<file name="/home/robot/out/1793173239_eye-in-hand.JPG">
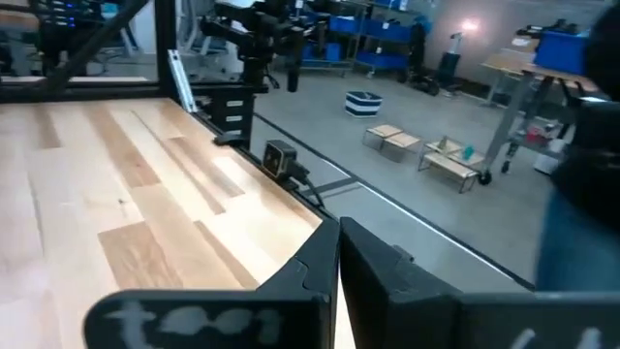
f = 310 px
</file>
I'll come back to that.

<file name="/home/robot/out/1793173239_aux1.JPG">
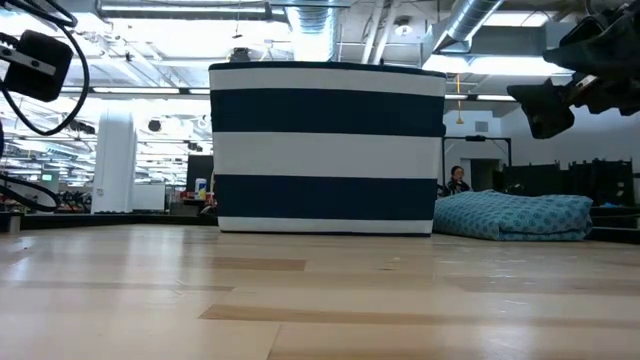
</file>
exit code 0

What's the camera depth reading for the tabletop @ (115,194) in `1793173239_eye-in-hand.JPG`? 0.39 metres
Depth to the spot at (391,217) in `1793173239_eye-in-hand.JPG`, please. 2.08 metres
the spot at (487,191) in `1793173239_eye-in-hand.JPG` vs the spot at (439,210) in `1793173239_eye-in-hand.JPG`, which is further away the spot at (487,191) in `1793173239_eye-in-hand.JPG`
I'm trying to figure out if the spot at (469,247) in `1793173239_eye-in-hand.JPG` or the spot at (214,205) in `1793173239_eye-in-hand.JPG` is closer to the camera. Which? the spot at (214,205) in `1793173239_eye-in-hand.JPG`
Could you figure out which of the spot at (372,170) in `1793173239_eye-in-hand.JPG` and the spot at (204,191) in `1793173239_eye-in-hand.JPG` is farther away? the spot at (372,170) in `1793173239_eye-in-hand.JPG`
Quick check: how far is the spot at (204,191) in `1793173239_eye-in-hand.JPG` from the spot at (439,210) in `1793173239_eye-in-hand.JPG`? 2.14 metres
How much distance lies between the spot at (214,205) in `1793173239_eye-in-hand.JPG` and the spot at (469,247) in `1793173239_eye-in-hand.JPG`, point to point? 1.92 metres
